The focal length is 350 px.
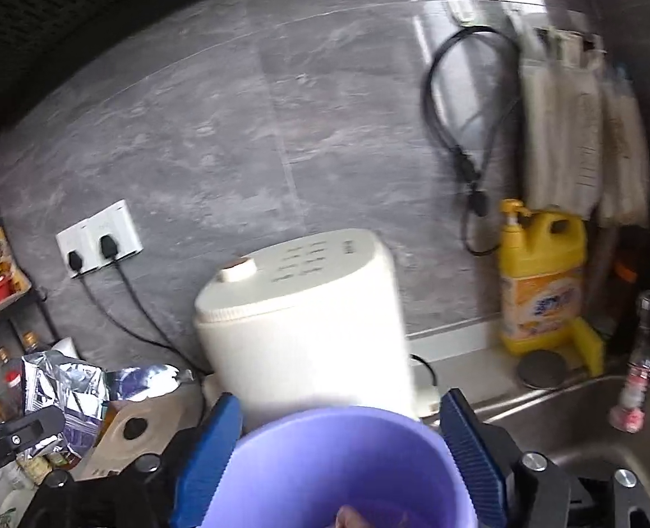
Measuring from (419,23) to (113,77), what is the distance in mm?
462

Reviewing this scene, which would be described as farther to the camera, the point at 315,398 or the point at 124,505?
the point at 315,398

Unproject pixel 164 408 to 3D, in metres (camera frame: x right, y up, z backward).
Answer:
(-0.298, -0.255, -0.544)

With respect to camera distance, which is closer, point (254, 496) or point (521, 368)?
point (254, 496)

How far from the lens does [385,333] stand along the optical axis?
296mm

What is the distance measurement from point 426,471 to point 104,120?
2.012 ft

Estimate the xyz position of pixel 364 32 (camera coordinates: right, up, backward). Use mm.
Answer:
(49, 324, -398)

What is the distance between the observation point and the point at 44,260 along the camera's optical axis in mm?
502

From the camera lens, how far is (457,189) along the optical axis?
0.46m

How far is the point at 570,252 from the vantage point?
1.329 ft

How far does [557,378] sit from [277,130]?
1.720 feet

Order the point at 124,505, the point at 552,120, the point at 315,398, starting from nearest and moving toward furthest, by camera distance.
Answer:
the point at 124,505, the point at 315,398, the point at 552,120

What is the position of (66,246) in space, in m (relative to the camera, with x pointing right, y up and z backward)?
(-0.460, 0.046, -0.489)

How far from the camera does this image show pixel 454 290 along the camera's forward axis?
0.51 meters

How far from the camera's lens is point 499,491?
56 millimetres

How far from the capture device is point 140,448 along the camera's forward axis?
1.470ft

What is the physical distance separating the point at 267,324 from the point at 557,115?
0.44 m

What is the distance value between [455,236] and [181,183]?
0.41 meters

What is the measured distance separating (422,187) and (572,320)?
0.31m

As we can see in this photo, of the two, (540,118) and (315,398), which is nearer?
(315,398)

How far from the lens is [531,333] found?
1.453 feet

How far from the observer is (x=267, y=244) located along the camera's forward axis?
0.50 m

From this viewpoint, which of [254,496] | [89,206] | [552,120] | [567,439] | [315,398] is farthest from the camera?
[89,206]
